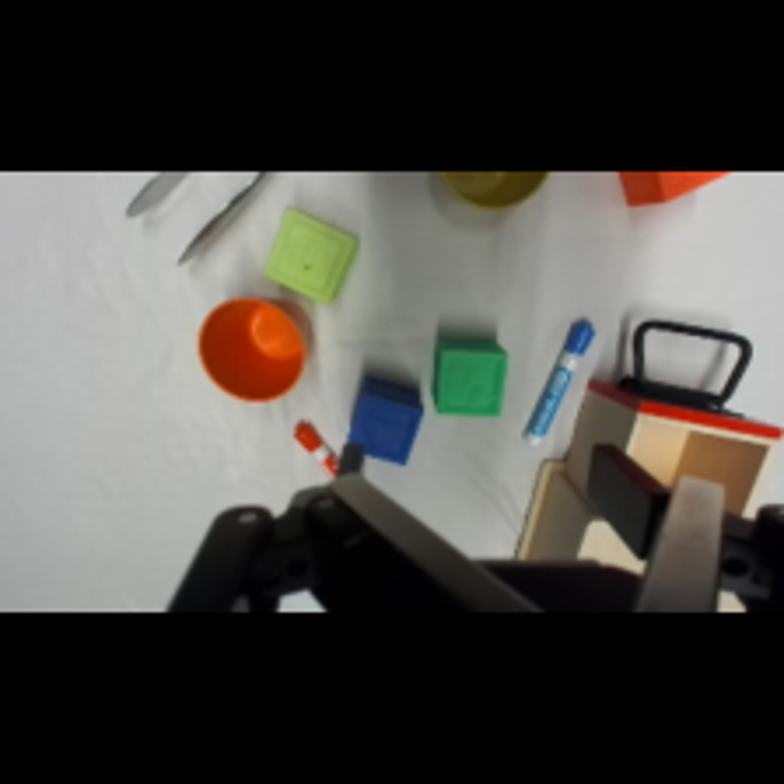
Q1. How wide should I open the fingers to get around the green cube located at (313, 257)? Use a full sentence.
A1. From the image, the width of the green cube located at (313, 257) is estimated at 5.5cm.

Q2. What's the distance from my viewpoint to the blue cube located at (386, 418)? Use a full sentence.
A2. From the viewpoint of this photo, the blue cube located at (386, 418) is 36.6cm away.

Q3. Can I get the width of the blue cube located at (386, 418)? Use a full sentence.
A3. The blue cube located at (386, 418) is approximately 5.8cm in width.

